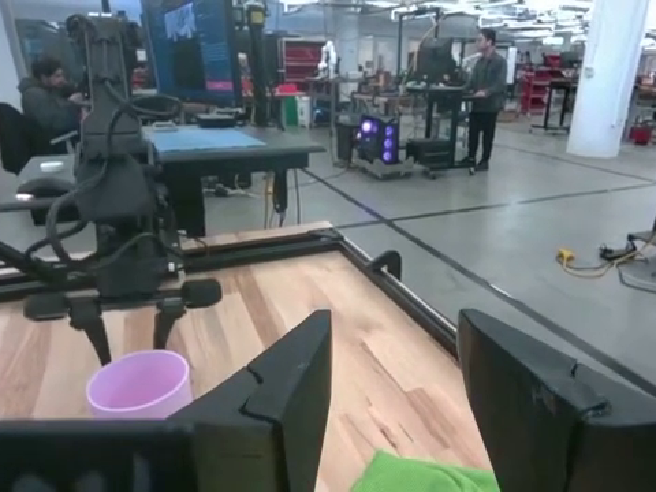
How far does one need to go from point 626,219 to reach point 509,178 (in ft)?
4.847

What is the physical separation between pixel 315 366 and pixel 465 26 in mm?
6144

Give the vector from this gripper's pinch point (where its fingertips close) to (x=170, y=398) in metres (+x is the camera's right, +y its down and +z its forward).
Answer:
(-0.154, 0.114, 0.284)

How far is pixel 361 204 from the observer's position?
13.439 ft

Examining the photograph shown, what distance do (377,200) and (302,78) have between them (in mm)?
2111

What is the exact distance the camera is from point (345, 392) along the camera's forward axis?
523mm

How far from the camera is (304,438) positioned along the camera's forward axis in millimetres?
82

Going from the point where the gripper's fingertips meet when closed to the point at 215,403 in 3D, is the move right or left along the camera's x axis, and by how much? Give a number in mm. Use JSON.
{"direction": "left", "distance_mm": 33}

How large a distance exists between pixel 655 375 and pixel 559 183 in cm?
332.7

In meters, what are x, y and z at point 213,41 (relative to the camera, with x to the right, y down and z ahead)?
(-0.263, -0.475, 1.043)

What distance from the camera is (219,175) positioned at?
1184mm

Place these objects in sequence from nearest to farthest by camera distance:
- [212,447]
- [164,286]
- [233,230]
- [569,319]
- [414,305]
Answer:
[212,447]
[164,286]
[414,305]
[569,319]
[233,230]

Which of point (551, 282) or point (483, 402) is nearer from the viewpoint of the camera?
point (483, 402)

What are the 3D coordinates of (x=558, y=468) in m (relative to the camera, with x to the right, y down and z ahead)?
(0.036, 0.035, 0.067)

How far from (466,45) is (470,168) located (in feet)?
4.822

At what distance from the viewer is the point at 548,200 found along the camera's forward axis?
13.674 feet

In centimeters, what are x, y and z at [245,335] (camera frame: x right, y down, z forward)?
(-11.7, 12.7, 63.8)

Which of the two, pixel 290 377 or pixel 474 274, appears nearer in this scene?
pixel 290 377

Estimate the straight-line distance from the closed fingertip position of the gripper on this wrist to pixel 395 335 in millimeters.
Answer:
541

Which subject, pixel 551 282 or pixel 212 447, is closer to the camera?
pixel 212 447

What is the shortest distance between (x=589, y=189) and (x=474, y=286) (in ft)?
9.090

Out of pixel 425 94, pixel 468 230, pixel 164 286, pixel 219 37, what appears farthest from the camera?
pixel 425 94

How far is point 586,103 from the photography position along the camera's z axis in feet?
16.216

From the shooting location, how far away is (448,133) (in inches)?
196.93

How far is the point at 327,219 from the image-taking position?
3.736m

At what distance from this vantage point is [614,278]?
105.62 inches

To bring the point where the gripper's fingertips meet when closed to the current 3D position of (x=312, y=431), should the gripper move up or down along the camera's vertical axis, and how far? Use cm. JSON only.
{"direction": "down", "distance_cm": 1.8}
